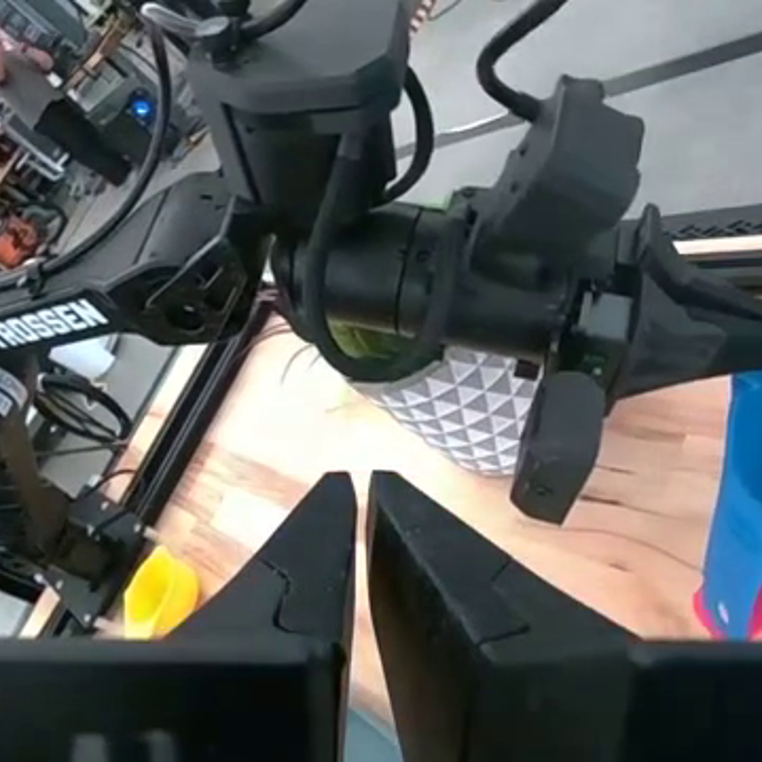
Moving straight along its axis, the tool tip reaches the level of the plant pot at (460, 403) after 286 mm.
Relative to my fingers, the plant pot at (460, 403) is on my right.
